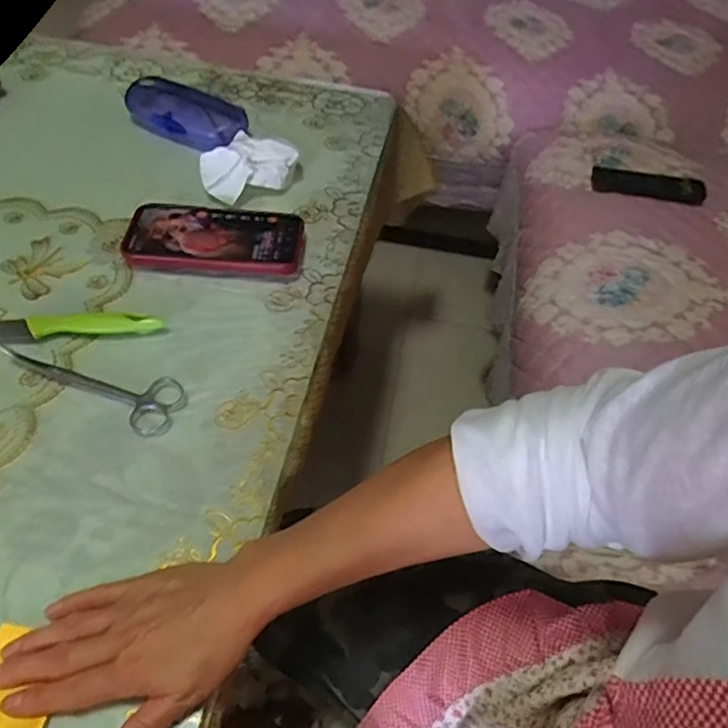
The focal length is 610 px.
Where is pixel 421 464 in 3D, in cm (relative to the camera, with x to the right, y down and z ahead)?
(3.2, 5.6, 33.9)

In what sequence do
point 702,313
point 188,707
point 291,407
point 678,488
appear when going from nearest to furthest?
point 678,488 → point 188,707 → point 291,407 → point 702,313

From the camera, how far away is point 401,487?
1.123 ft

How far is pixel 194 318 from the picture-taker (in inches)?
22.49

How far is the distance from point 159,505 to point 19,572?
0.319 ft

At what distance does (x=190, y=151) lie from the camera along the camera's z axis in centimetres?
71.0

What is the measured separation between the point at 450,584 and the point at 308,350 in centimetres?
22.9

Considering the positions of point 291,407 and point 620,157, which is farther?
point 620,157

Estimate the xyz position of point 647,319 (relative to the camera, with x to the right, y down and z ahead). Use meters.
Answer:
(0.326, -0.051, 0.702)

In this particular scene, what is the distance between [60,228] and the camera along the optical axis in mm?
621

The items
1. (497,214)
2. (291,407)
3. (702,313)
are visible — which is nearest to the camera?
(291,407)

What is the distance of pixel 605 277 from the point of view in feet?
2.47

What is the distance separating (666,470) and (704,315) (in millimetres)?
545

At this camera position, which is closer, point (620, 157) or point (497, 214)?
point (620, 157)

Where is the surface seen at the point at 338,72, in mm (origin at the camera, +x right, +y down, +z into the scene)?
(-45, -520, 1111)

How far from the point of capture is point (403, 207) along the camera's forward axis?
90.0cm

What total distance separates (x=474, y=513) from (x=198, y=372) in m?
0.30

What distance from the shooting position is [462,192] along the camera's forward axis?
3.969ft

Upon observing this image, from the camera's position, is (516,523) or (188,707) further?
(188,707)

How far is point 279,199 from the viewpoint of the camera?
2.190 ft

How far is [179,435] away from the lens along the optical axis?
1.588ft

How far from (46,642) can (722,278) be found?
0.80 metres

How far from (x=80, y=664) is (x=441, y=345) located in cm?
95.7
